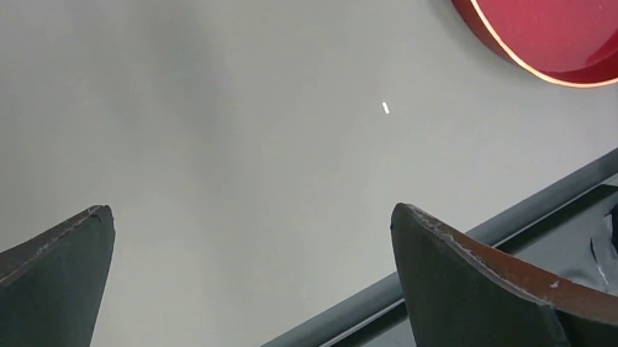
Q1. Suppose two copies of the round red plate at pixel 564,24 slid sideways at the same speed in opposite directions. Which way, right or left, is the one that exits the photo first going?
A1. Right.

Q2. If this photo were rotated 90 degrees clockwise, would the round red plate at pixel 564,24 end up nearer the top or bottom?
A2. Bottom.

